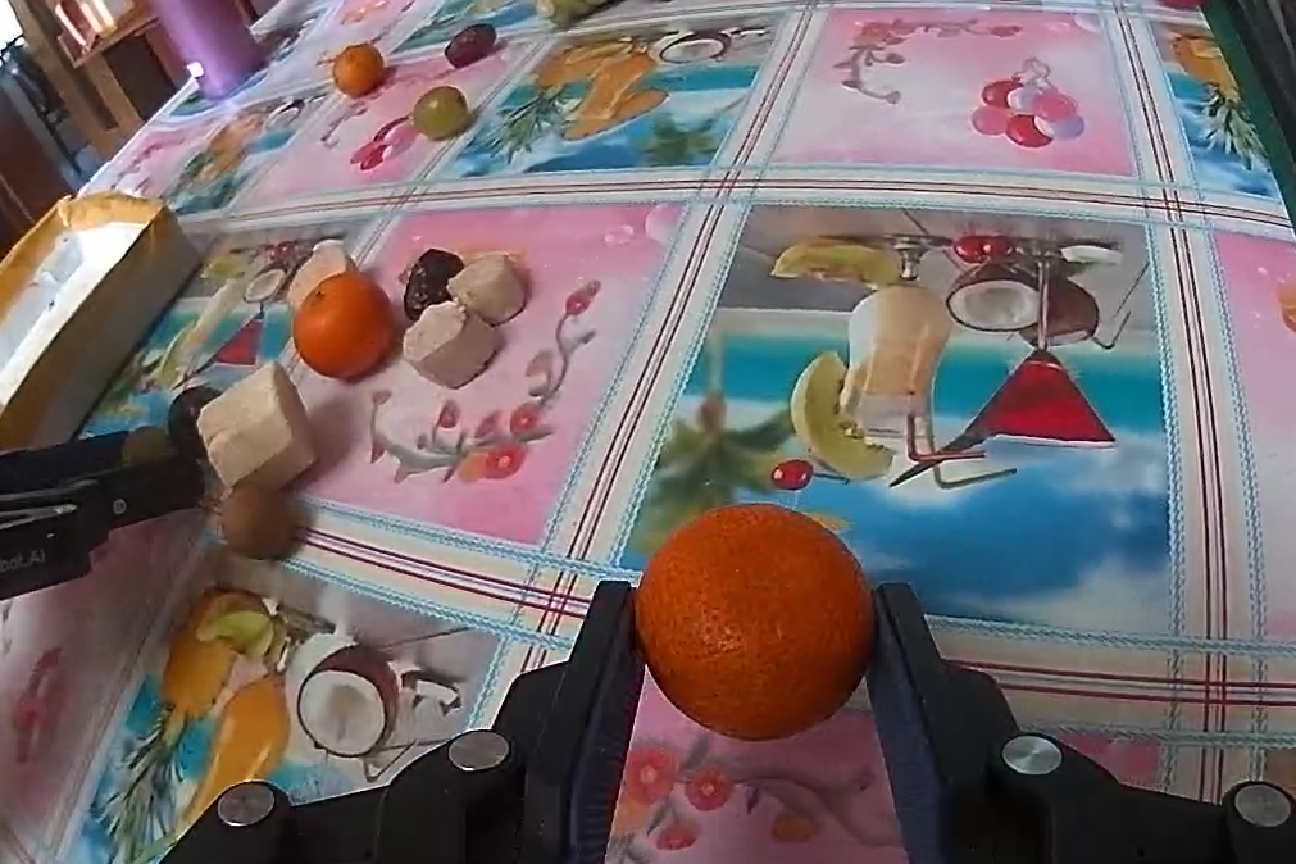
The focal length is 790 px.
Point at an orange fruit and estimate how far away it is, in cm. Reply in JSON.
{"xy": [753, 605], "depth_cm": 10.0}
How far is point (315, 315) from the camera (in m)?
0.225
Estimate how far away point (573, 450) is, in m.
0.202
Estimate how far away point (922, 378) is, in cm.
19.3
